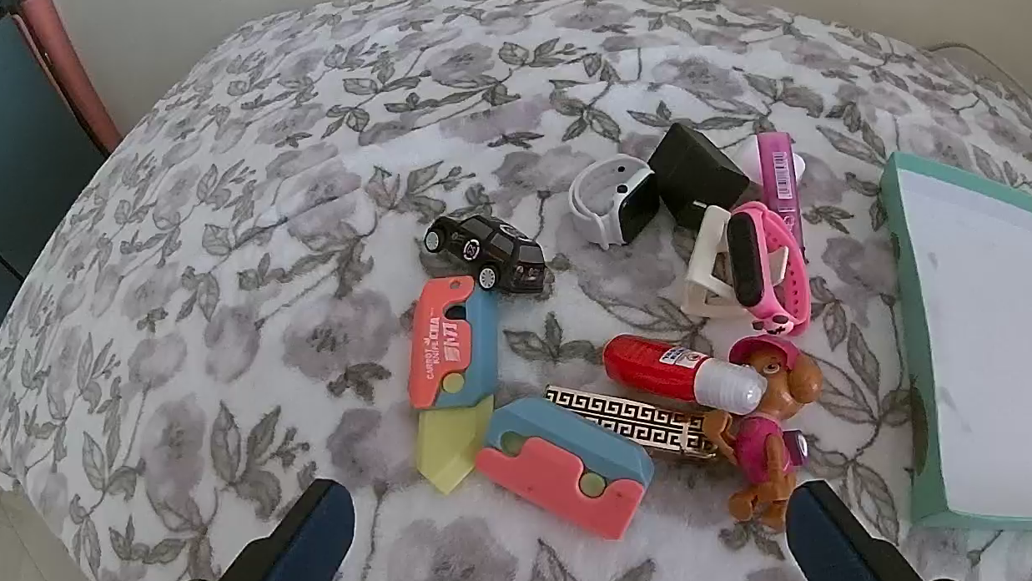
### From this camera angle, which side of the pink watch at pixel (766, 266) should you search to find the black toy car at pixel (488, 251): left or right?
left

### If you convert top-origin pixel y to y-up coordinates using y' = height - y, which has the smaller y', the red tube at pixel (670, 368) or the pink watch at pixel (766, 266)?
the red tube

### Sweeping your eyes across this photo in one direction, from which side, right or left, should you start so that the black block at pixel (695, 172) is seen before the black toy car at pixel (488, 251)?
right

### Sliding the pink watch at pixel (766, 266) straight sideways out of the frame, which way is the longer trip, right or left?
left

